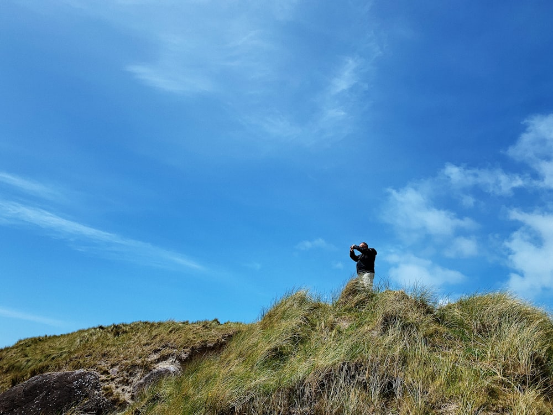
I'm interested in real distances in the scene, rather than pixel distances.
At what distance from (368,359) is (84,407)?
598cm

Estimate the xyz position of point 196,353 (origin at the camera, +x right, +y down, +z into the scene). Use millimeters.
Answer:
(-2104, 3811, 10477)

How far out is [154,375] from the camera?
9438 mm

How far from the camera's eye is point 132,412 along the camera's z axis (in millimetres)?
8281

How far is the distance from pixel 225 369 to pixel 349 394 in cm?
264

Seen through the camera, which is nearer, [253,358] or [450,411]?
[450,411]

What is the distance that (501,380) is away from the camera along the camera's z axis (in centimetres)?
691

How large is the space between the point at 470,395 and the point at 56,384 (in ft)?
27.2

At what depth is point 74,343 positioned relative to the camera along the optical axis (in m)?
12.1

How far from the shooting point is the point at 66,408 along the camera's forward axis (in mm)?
8344

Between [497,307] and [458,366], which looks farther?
[497,307]

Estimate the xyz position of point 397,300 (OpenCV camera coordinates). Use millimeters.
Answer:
(2800, 2146, 9281)

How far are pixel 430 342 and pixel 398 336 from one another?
0.70 m

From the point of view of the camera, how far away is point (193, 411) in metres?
7.19

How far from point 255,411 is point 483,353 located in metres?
4.49

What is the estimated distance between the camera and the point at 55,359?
11008 millimetres

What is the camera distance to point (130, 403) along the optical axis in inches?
346

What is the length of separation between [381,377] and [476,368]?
5.69 ft

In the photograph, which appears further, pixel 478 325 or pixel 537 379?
pixel 478 325

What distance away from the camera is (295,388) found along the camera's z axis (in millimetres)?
7070

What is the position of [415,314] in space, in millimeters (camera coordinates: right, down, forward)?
(3091, 2375, 8938)
